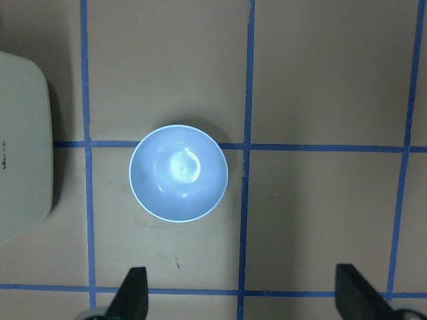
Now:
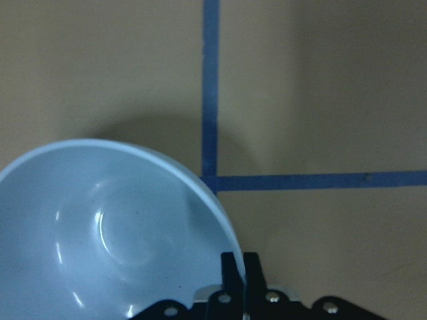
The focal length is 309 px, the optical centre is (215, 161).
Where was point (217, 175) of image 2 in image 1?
[250, 142]
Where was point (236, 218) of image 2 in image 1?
[257, 162]
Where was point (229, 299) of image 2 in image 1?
on the gripper
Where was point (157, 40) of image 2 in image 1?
[228, 85]
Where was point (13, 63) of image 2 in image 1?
[168, 92]
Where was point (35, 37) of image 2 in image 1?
[178, 82]
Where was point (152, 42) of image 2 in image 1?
[226, 86]
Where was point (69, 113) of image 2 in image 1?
[189, 114]
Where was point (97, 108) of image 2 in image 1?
[201, 112]
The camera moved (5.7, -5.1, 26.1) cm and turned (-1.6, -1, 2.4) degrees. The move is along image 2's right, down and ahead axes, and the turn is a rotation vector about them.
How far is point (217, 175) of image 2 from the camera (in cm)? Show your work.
Same point in image 1: (250, 142)
Lens distortion: small
Without the rotation = (250, 142) rotated by (1.6, 1, -2.4) degrees = (255, 132)
Disparity in y = 132 - 175 = -43 px
Pixels from centre = 132 - 161 = -29 px
Depth = (focal length × move down - pixels from centre × move ahead) / disparity = (309 × (-5.1) - (-29) × 26.1) / (-43) = (-1575.9 - (-756.9)) / (-43) = -819 / (-43) = 19.0 cm
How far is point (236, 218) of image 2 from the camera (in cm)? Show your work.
Same point in image 1: (257, 162)
Lens distortion: small
Without the rotation = (257, 162) rotated by (1.6, 1, -2.4) degrees = (262, 151)
Disparity in y = 151 - 218 = -67 px
Pixels from centre = 151 - 161 = -10 px
Depth = (focal length × move down - pixels from centre × move ahead) / disparity = (309 × (-5.1) - (-10) × 26.1) / (-67) = (-1575.9 - (-261)) / (-67) = -1314.9 / (-67) = 19.6 cm
